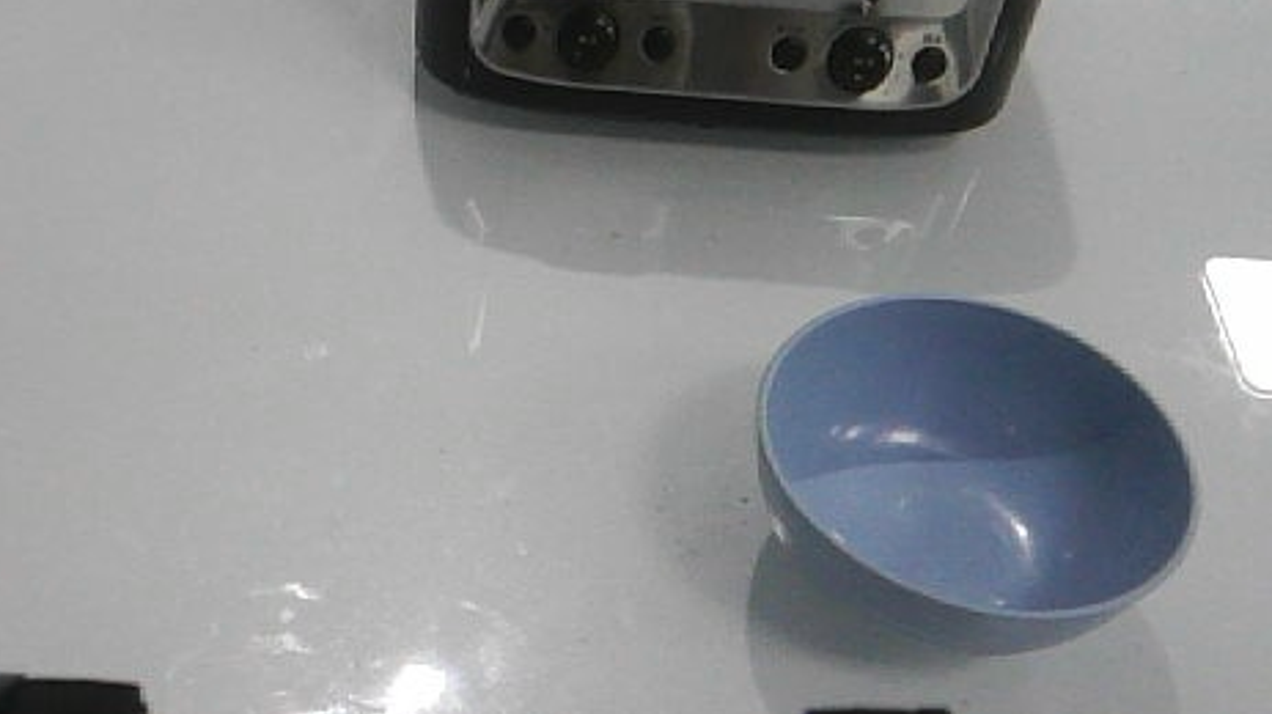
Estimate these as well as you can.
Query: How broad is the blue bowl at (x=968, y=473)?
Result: 132 mm
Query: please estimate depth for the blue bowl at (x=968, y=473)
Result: 481 mm
